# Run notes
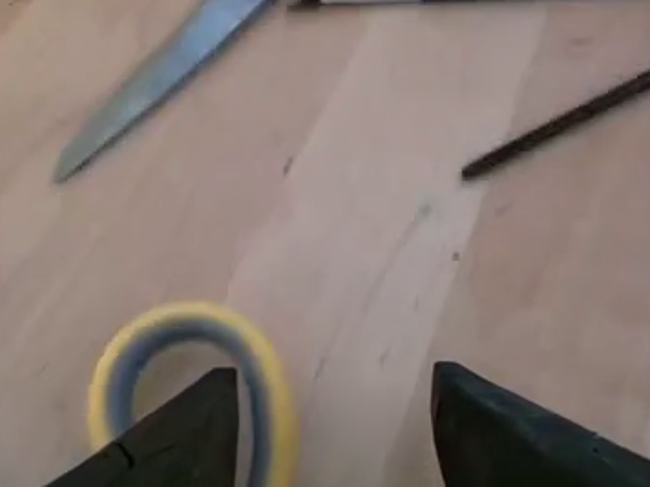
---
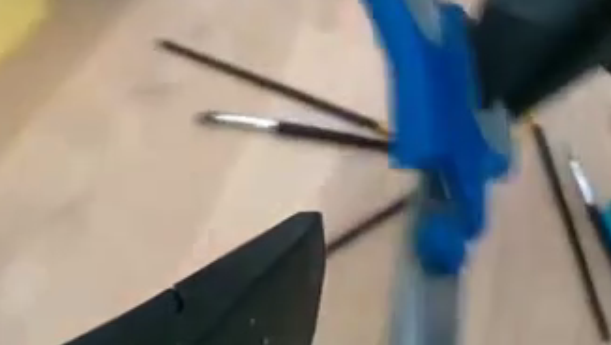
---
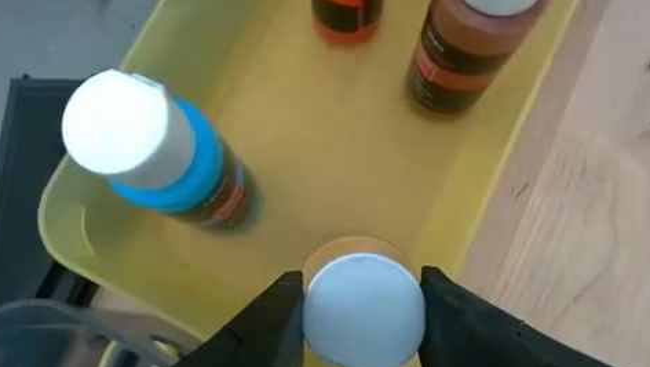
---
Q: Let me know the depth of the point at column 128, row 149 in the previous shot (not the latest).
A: 30.9 cm
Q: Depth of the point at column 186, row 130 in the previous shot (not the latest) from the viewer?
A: 31.9 cm
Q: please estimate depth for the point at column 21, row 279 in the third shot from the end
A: 12.8 cm
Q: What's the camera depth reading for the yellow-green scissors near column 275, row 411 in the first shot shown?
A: 11.5 cm
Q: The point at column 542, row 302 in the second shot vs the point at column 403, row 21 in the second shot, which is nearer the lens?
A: the point at column 403, row 21 in the second shot
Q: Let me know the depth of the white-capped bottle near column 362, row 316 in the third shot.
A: 8.7 cm
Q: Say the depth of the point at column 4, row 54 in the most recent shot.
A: 112.1 cm
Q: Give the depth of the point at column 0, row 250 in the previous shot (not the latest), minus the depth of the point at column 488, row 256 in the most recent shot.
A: 8.4 cm
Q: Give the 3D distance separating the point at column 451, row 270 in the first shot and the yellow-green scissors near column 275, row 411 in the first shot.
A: 5.2 cm
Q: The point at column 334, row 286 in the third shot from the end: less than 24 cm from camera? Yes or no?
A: yes
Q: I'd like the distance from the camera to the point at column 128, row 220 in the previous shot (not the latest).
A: 28.9 cm
